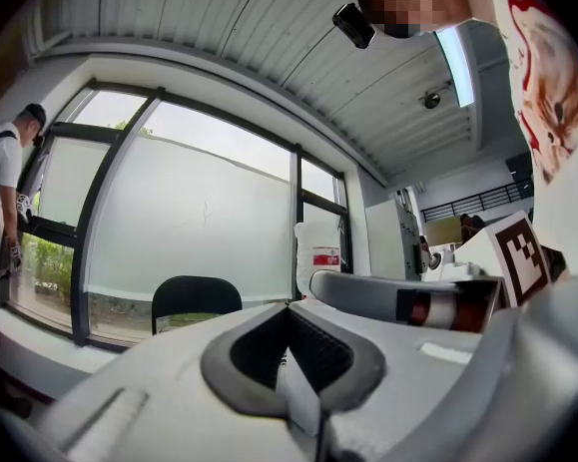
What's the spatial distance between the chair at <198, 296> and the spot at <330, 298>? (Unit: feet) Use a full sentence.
The actual distance between the chair at <198, 296> and the spot at <330, 298> is close to 2.4ft.
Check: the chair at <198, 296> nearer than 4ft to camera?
yes
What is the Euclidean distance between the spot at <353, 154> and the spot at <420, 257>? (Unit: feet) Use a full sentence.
The distance of the spot at <353, 154> from the spot at <420, 257> is about 5.6ft.
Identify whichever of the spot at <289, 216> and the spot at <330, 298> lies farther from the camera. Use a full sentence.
Of the spot at <289, 216> and the spot at <330, 298>, the one sitting further away is the spot at <289, 216>.
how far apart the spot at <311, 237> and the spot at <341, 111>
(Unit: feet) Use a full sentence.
Between the spot at <311, 237> and the spot at <341, 111>, the distance is 5.7ft.
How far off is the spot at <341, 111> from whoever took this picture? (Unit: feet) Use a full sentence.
By my estimate, the spot at <341, 111> is 4.9ft from the camera.
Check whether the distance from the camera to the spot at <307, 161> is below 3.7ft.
no
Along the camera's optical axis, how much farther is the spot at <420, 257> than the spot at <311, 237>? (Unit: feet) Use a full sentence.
The spot at <420, 257> sits deeper in the scene than the spot at <311, 237>, by 2.6ft.
